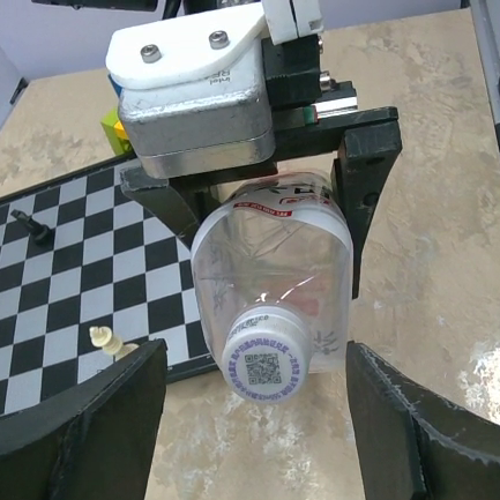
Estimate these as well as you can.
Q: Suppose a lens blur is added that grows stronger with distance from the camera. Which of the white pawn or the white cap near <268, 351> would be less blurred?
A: the white cap
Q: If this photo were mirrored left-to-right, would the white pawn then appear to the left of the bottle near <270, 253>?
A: no
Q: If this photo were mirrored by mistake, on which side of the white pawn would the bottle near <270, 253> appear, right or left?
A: left
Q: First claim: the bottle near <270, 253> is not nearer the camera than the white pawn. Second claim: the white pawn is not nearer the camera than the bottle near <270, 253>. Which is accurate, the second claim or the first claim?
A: the second claim
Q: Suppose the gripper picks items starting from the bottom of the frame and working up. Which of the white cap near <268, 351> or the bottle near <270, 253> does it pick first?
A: the white cap
